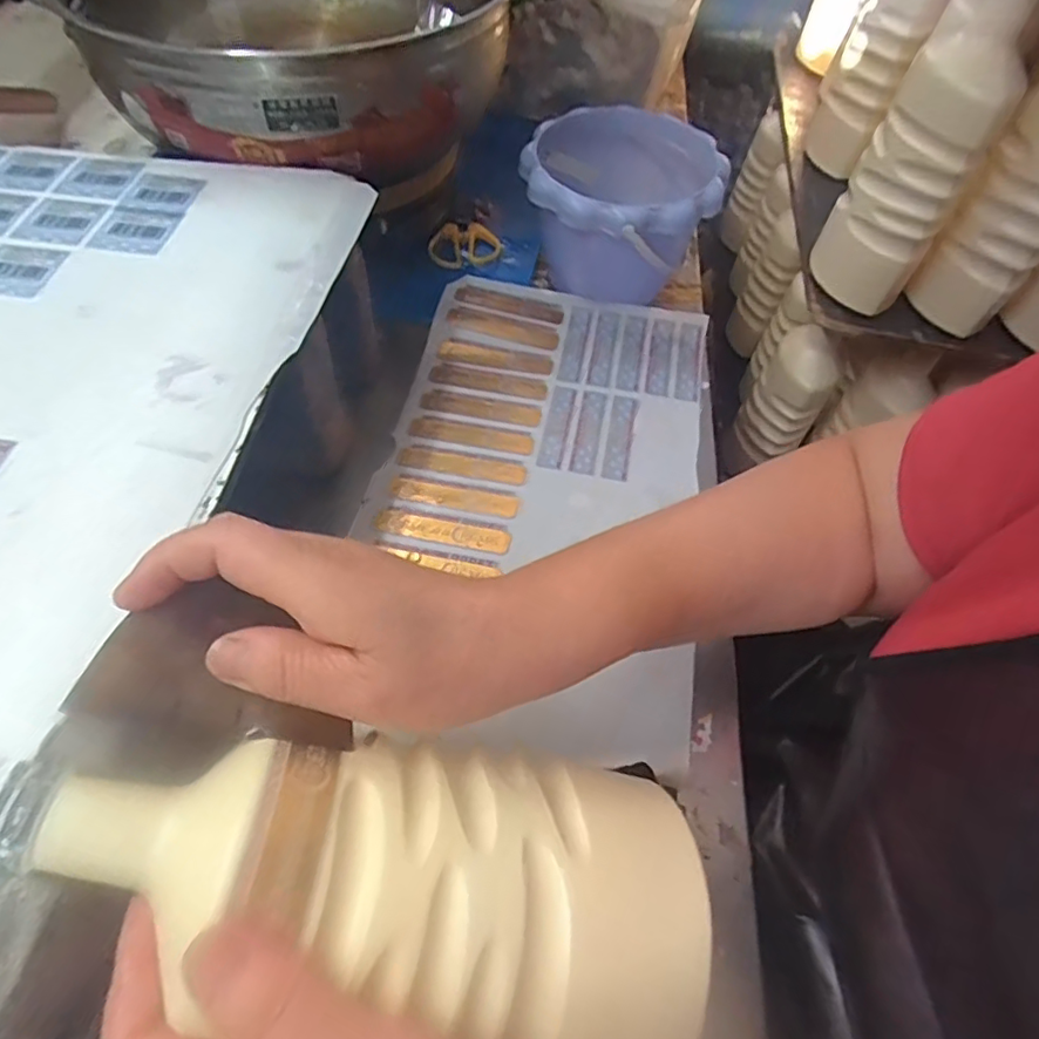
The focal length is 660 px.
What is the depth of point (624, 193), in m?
0.512
